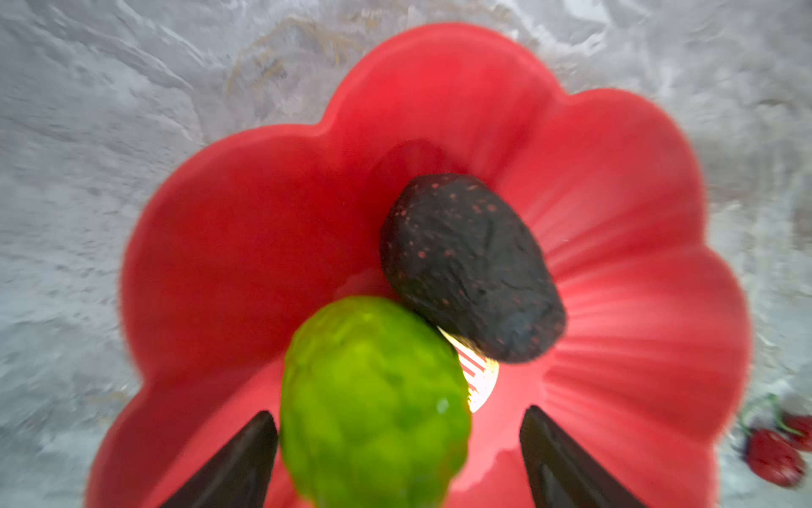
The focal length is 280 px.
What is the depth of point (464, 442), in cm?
8.8
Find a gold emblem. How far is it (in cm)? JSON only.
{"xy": [480, 369], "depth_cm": 15.7}
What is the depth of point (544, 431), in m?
0.079
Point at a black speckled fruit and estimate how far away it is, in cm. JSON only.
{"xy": [461, 252], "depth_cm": 9.2}
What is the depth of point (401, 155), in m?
0.113
